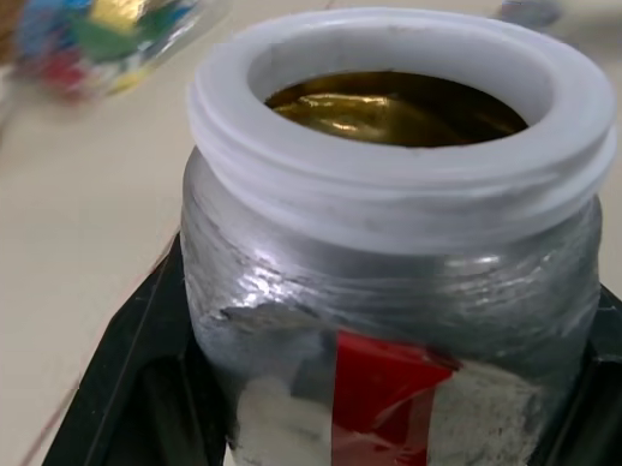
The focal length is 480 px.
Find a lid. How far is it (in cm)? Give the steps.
Pixel: (528, 11)
Edges: (503, 2), (559, 18)
Apparent size = sqrt((559 - 503)^2 + (18 - 2)^2) = 58 px
Actual size ≈ 5.1 cm
Distance from the camera = focal length * actual size / apparent size = 480 * 5.1 / 58 = 42.2 cm
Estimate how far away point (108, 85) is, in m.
0.360
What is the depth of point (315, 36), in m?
0.066
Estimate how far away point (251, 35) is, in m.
0.064
